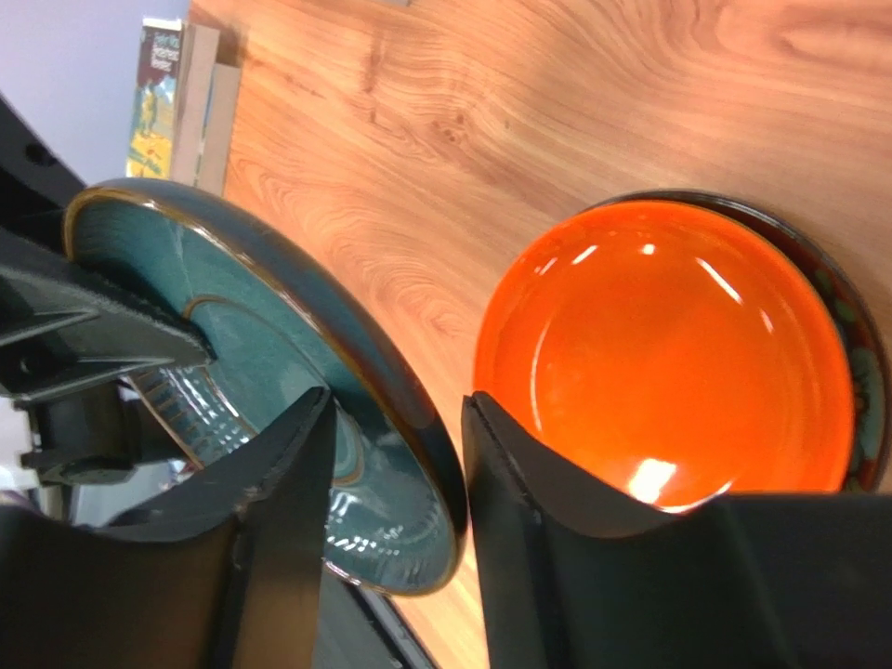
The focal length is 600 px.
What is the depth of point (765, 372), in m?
0.203
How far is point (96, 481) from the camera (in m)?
0.494
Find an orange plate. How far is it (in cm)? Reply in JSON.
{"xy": [663, 363], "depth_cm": 23.6}
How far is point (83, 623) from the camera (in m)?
0.042
